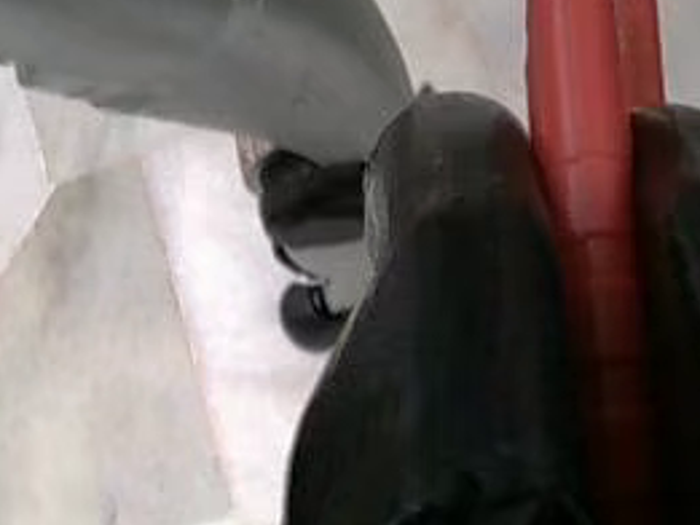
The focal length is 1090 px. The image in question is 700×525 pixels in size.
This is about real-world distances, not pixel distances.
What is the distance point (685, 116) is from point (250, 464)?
0.78 metres

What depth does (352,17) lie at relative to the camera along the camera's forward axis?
1.294 feet

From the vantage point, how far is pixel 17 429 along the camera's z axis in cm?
90.2

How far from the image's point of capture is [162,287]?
897mm

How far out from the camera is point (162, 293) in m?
0.90

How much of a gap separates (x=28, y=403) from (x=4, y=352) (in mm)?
50

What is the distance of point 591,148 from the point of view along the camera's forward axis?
8.1cm

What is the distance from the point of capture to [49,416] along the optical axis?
0.90 m

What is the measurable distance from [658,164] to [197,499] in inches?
31.60

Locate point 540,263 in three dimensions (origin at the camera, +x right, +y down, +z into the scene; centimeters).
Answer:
(1.2, 0.0, 6.7)

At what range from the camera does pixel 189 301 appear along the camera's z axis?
88.9 cm

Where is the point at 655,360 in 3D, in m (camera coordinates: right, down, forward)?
(0.020, 0.007, 0.070)

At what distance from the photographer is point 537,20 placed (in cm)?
8.6

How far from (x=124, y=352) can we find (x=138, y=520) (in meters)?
0.13

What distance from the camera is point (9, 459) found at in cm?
89.7

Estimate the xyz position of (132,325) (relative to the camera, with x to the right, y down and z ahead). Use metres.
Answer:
(-0.171, 0.050, 0.897)
